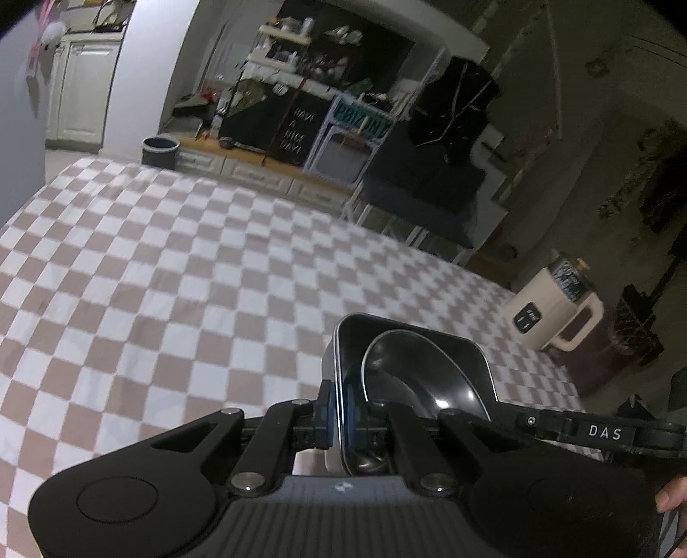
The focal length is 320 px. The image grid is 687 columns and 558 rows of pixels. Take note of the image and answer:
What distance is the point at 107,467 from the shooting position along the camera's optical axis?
53mm

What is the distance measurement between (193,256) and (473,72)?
76.75 inches

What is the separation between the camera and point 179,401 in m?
0.26

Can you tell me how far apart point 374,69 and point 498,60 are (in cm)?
83.8

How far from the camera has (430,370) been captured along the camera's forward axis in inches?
7.89

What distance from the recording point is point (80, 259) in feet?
0.97

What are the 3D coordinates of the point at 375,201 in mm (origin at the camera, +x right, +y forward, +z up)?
(185, 1724, 625)

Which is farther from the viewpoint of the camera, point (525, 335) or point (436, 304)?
point (525, 335)

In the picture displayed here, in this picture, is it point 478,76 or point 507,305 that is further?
point 478,76

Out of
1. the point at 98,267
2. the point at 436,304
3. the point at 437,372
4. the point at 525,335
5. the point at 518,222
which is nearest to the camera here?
the point at 437,372

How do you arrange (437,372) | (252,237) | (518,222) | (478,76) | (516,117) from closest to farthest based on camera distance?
(437,372), (252,237), (478,76), (516,117), (518,222)

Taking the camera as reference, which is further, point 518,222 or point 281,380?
point 518,222

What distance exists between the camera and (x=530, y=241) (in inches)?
106.40

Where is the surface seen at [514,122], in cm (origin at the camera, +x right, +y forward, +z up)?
(116.5, 167.2, 129.8)

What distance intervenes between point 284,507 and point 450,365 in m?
0.17

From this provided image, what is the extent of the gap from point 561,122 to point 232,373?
257.1 centimetres

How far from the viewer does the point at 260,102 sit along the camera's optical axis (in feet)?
5.20

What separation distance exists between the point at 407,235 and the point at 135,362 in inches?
72.44

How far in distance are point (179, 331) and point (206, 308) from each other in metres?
0.05

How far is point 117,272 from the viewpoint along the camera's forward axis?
0.31m

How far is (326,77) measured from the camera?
1553 millimetres

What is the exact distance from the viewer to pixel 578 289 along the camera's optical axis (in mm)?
540

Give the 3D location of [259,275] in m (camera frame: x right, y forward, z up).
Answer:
(-0.113, 0.423, 0.051)
